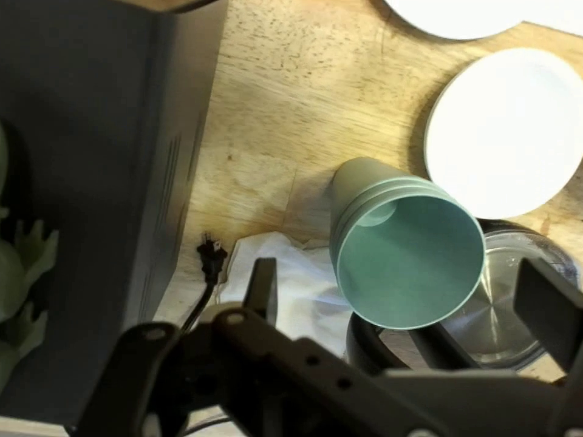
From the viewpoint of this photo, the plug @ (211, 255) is 0.41 m away.
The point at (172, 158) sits 0.23 m from the camera.
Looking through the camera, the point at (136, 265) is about 0.20 m away.
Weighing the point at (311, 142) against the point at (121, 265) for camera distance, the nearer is the point at (121, 265).
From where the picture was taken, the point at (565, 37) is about 0.36 m away.
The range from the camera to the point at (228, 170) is 0.39 m.
